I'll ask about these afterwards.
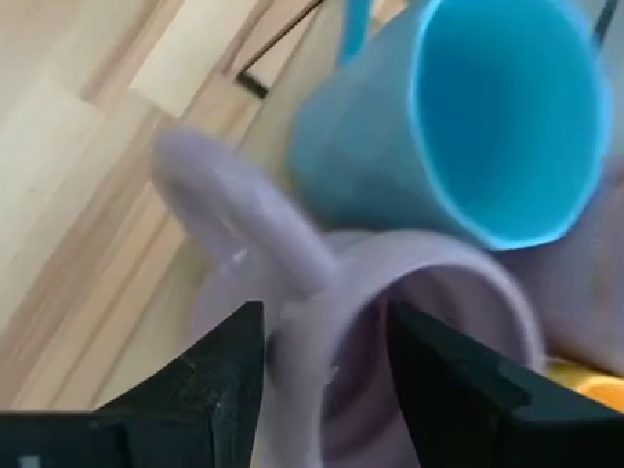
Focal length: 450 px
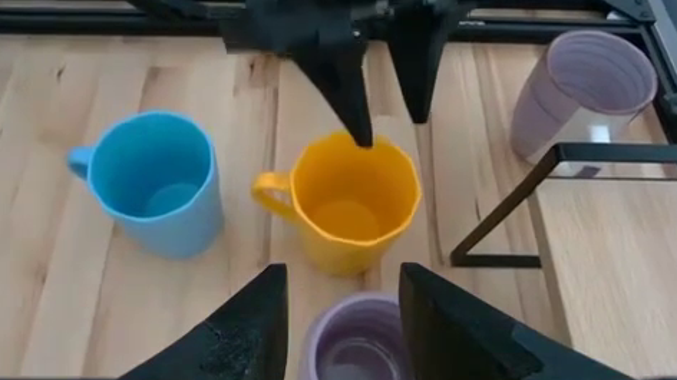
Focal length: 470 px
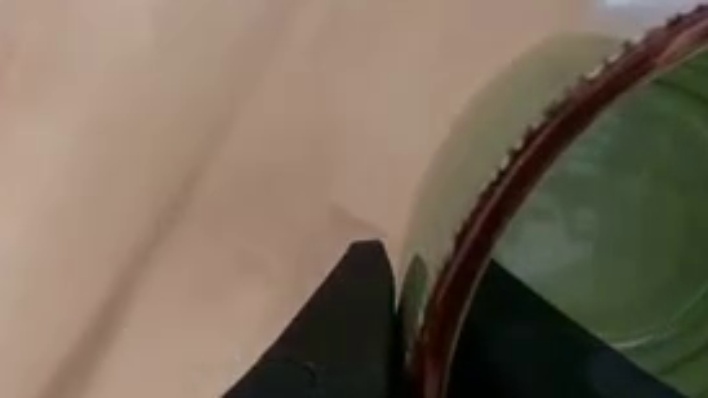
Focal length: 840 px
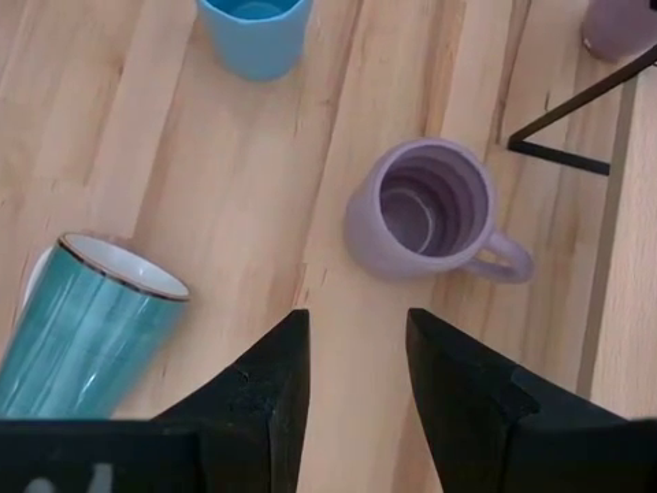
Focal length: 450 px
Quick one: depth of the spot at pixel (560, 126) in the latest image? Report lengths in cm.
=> Estimated at 40.9 centimeters.
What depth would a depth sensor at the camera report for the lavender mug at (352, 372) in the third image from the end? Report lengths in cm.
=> Close to 34.7 centimeters.
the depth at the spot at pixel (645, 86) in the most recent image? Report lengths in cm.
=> It's roughly 25.5 centimeters from the lens.
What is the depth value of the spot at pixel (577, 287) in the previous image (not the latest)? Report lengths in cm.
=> 14.4 centimeters from the camera.
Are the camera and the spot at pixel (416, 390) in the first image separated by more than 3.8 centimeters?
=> yes
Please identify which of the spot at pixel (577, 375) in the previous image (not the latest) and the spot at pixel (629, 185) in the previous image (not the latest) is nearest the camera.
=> The nearer one is the spot at pixel (577, 375) in the previous image (not the latest).
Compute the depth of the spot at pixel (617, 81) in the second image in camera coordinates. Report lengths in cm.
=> Close to 40.0 centimeters.
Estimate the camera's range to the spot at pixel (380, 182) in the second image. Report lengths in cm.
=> The depth is 37.1 centimeters.
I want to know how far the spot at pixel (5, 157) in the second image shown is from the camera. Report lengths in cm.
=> About 41.1 centimeters from the camera.
